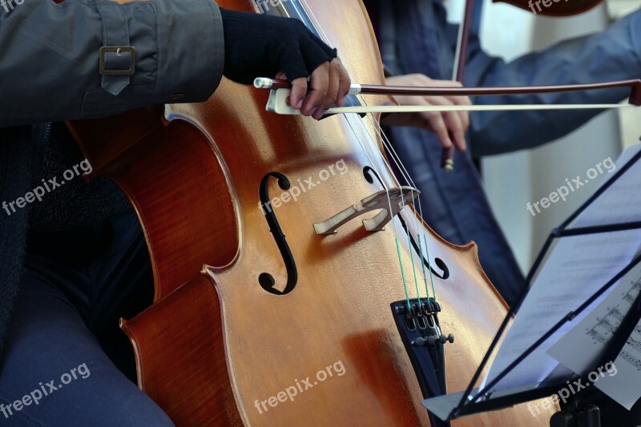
Please tell me the depth of the f-hole located at 277,236 as seen from the camera.

1.39 metres

For this image, determine the depth of the spot at 329,84.

1.38 metres

Measure the straight-line distance from the fingerless glove located at 270,47 to the f-hole located at 277,236.

0.21 metres

What's the straight distance from the spot at 397,262 over to the spot at 114,66?

0.40 metres

